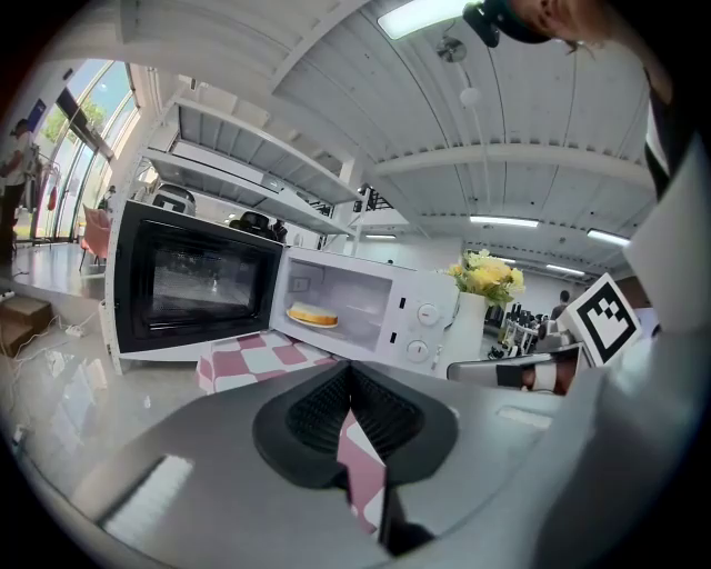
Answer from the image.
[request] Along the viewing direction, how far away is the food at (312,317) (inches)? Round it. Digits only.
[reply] 17
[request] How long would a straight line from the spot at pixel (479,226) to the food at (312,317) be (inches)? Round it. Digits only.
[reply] 176
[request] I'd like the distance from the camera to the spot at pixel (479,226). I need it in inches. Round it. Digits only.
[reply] 131
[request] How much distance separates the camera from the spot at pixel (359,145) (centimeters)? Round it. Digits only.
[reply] 208
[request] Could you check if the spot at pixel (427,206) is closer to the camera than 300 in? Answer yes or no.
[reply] Yes
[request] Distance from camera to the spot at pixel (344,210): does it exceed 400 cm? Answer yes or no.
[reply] No
